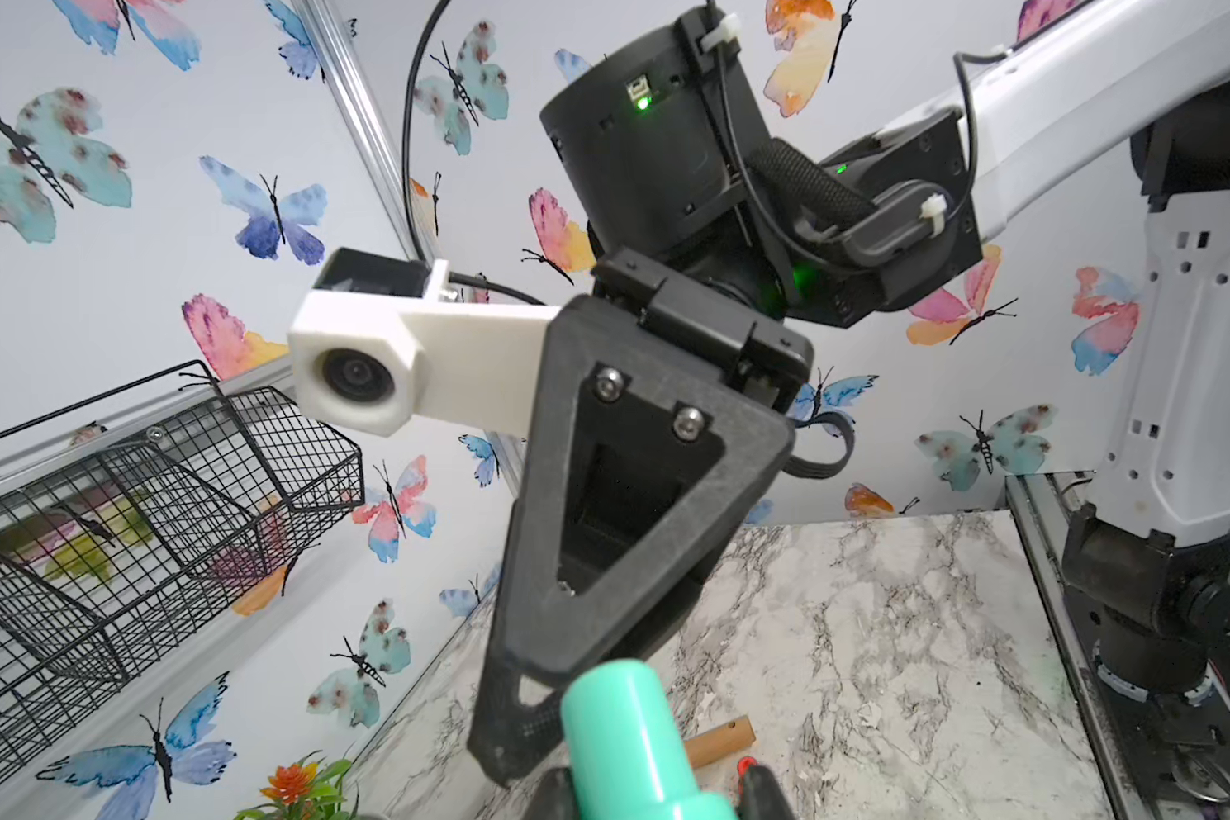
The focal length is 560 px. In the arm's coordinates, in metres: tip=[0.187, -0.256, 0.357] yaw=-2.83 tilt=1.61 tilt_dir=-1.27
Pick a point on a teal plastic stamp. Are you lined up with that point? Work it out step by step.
Teal plastic stamp: at (629, 741)
Going straight down, the gripper lands at: (645, 789)
Offset right in the image ≈ 0.004 m
Offset up in the image ≈ -0.005 m (measured parallel to the ground, though from here the point appears above the landing spot)
Image right, in the arm's axes = (cos(yaw), sin(yaw)) = (cos(-2.83), sin(-2.83)) = (-0.952, -0.307)
Image up, in the arm's axes = (-sin(yaw), cos(yaw)) = (0.307, -0.952)
Move = offset right · image right + offset up · image up = 0.004 · (-0.952, -0.307) + (-0.005) · (0.307, -0.952) = (-0.005, 0.004) m
New position = tip + move = (0.187, -0.256) + (-0.005, 0.004) = (0.182, -0.252) m
Length of the move = √((-0.005)² + 0.004²) = 0.006 m
Lined up (within 0.02 m)? 0.006 < 0.02, so yes
